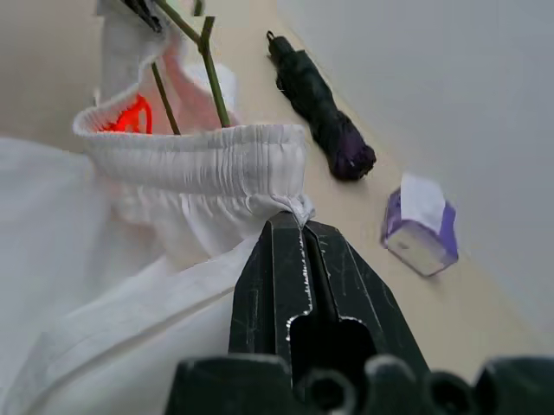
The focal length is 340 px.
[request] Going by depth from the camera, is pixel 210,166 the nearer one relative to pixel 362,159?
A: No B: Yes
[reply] B
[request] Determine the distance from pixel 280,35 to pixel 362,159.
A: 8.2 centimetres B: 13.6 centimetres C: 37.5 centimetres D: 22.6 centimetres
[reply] C
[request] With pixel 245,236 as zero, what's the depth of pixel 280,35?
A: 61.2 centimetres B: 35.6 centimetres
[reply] A
